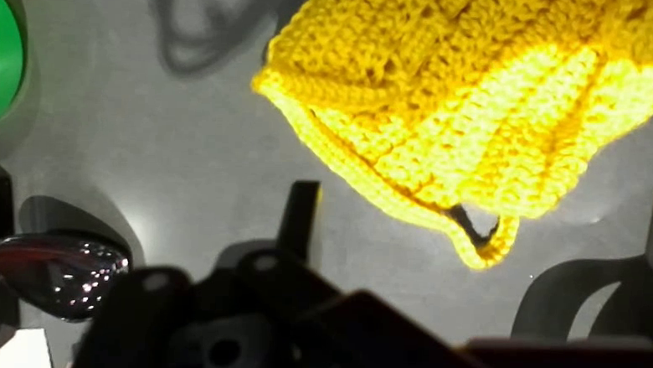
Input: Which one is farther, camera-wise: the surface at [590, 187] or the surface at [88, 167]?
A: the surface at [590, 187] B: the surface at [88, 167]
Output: B
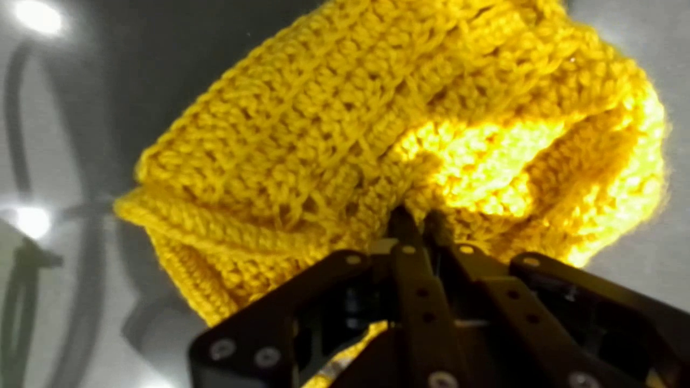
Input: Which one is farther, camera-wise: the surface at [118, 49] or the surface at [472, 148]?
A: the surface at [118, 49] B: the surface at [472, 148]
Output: A
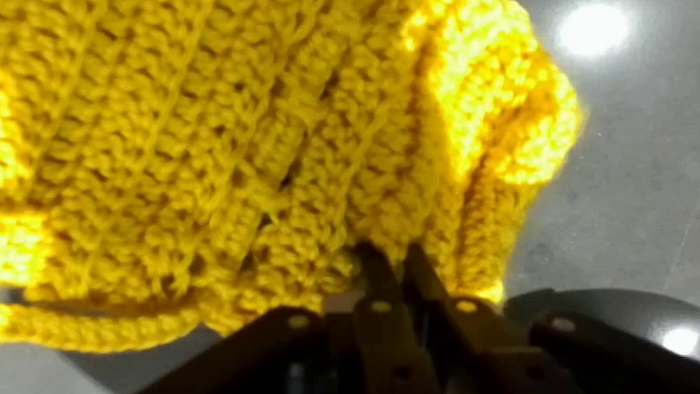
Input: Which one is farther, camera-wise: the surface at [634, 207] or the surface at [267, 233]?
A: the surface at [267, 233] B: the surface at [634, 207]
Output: B
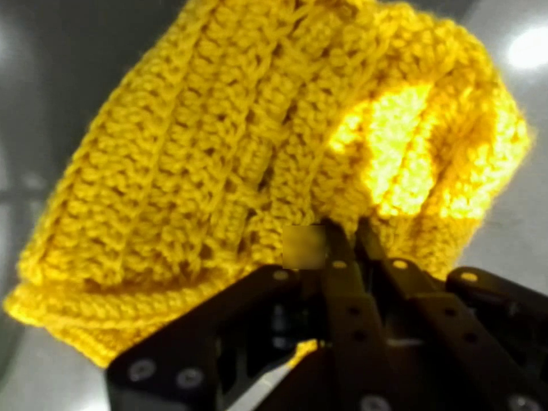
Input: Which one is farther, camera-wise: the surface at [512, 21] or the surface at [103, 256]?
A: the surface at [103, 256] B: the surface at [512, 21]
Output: B
